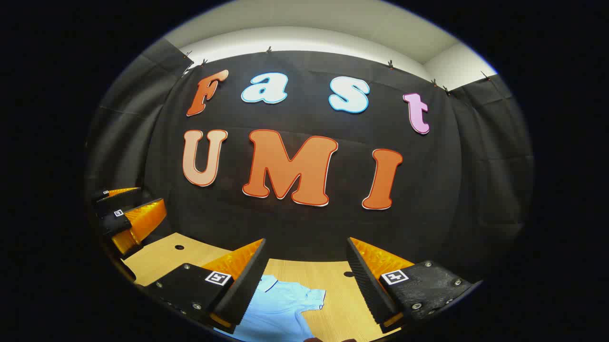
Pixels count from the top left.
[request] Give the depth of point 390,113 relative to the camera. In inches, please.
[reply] 22.6 in
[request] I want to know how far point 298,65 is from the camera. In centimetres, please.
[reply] 55.9 cm
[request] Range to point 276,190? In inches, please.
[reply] 22.4 in
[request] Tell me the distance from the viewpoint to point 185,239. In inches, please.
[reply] 21.6 in
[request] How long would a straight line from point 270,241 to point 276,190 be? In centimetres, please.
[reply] 26.3 cm
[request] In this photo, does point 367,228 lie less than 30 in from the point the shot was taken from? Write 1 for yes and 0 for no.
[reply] 1
